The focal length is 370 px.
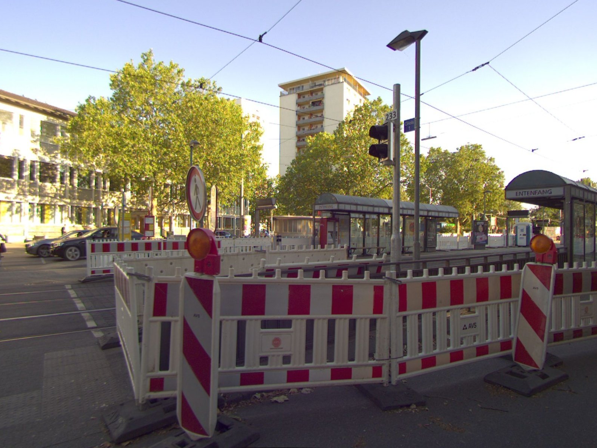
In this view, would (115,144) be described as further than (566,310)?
Yes

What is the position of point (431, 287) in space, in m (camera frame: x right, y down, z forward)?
(1.30, 0.60, 3.69)

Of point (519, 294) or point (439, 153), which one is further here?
point (439, 153)

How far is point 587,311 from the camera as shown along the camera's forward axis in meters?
5.03

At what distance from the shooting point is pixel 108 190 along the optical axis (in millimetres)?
39798

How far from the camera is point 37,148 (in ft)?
108

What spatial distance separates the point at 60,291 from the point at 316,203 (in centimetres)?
1168

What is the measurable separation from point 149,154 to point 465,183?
55105 mm

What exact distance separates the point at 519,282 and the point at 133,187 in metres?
36.4

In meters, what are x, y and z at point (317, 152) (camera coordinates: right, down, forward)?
(3.40, -12.32, 65.93)

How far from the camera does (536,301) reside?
12.9 feet

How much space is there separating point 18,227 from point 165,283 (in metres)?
35.0

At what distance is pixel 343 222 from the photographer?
19.6 m

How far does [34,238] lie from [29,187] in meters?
4.82

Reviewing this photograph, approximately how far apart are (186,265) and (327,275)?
8.17ft

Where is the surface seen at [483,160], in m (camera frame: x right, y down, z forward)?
(36.05, -11.94, 73.66)

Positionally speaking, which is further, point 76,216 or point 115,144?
point 76,216

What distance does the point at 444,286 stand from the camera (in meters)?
3.79

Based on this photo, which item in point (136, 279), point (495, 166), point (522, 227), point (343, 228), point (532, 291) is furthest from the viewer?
point (495, 166)

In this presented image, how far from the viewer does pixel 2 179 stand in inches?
1187

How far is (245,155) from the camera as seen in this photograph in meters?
38.9

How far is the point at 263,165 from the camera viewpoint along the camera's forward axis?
44.6m

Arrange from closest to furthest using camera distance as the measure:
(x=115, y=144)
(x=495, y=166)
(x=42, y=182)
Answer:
(x=115, y=144) → (x=42, y=182) → (x=495, y=166)
